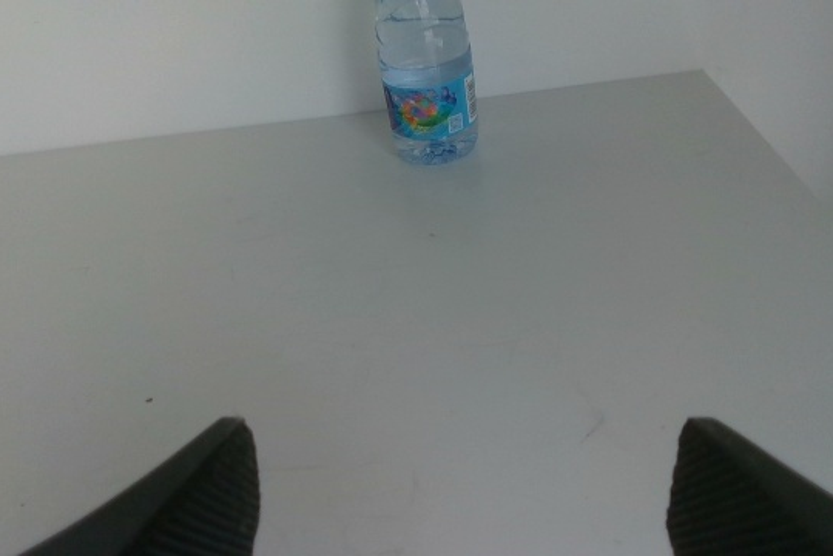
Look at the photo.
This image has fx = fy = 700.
Operator: State the distance between the gripper fingertips and the bottle. Report lengths in inches.
Robot: 15.7
